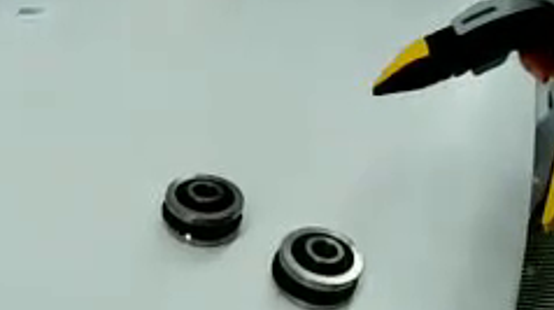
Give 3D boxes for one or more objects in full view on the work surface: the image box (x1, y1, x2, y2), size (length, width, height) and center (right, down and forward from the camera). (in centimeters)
- black metal round bearing: [272, 226, 363, 310], [4.0, 3.6, 2.2], [1.9, 5.6, 23.6] cm

